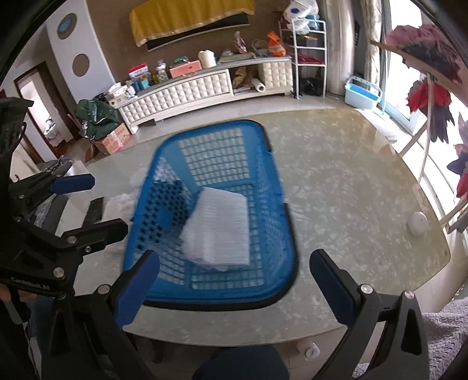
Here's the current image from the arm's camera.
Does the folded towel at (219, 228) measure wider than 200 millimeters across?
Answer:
No
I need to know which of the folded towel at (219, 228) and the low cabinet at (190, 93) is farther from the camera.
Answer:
The low cabinet
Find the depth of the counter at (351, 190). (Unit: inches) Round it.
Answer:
12 inches
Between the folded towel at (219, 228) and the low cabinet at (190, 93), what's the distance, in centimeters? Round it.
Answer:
145 centimeters
